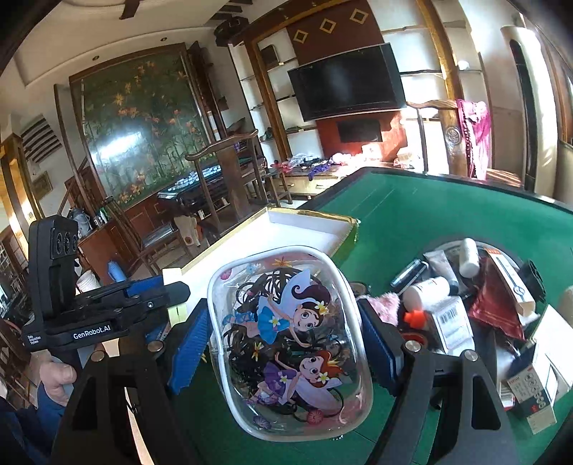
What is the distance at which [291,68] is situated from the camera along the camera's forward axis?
203.8 cm

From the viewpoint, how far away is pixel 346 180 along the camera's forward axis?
68.3 cm

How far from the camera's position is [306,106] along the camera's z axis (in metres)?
2.178

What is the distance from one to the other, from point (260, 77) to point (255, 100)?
368mm

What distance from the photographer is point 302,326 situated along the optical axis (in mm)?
90

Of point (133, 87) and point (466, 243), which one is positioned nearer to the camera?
point (466, 243)

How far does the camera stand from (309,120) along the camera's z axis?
229.5 cm

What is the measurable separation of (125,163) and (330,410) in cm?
316.1

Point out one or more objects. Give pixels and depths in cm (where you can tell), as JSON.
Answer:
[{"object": "clear fairy-print pouch", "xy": [290, 340]}, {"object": "green desk", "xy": [430, 215], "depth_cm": 39.4}]

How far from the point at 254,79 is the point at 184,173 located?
1647 millimetres

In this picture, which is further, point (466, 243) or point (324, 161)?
point (324, 161)

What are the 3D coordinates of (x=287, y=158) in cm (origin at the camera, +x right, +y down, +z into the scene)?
(5.1, -114.7, 285.5)

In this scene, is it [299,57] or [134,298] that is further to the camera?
[299,57]

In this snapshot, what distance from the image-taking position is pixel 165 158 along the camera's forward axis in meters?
2.575

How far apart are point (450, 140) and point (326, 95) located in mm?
1611

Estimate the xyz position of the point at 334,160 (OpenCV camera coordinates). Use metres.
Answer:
(0.573, -0.936, 2.350)

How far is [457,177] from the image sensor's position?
48.8 cm

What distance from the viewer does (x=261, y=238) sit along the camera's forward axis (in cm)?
47.5
